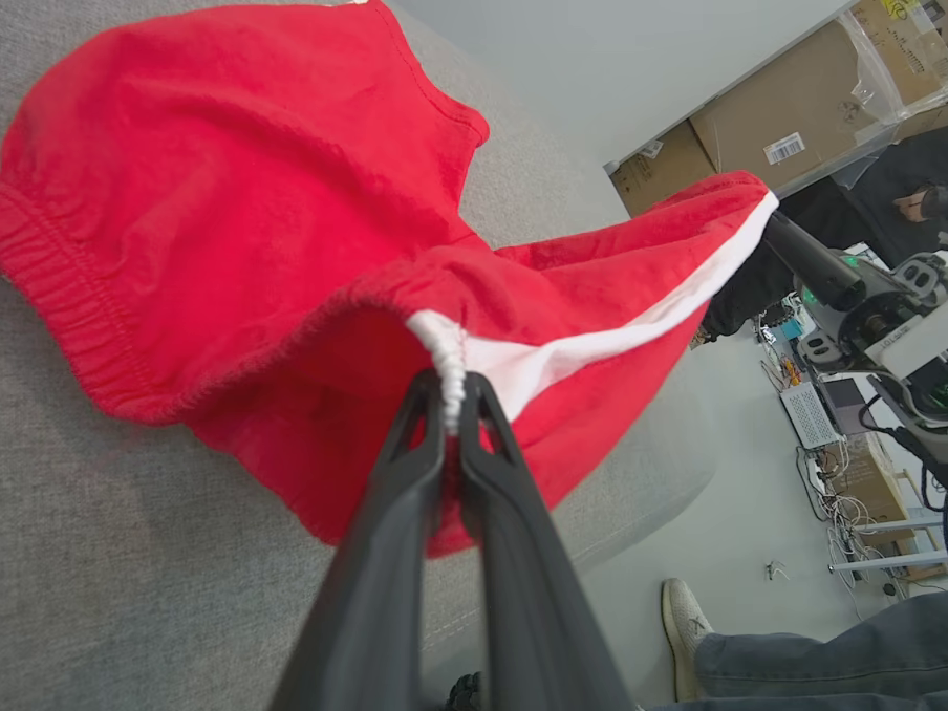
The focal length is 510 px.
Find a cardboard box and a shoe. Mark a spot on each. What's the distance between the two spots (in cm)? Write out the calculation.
Cardboard box: pixel (818, 108), depth ≈ 99.6 cm
Shoe: pixel (688, 627), depth ≈ 93.9 cm
Offset across the image ≈ 104.9 cm
Depth offset = 99.6 - 93.9 = 5.7 cm
Total distance = sqrt(offset across the image^2 + depth offset^2) = sqrt(104.9^2 + 5.7^2) = 105.1 cm
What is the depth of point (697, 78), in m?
1.018
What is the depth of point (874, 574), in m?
2.184
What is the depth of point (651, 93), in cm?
102.5
